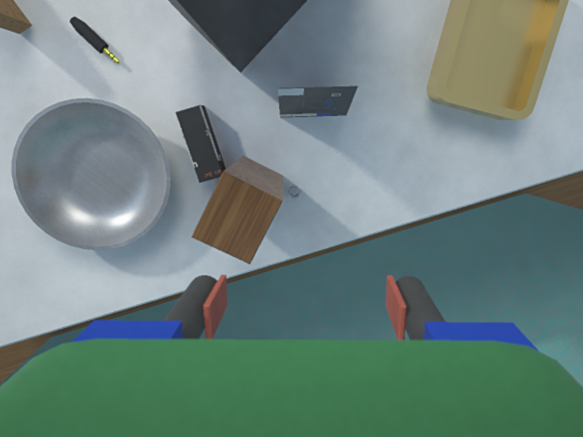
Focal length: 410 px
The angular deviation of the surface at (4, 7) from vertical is 0°.
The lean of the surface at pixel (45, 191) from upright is 49°.
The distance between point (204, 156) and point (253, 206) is 0.108 m.
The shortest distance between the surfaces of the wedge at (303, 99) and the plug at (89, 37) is 0.124 m.
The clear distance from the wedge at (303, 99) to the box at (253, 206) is 0.041 m.
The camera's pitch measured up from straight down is 13°.
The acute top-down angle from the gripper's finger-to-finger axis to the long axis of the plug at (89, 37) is 45°.
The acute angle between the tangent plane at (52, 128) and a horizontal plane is 46°.
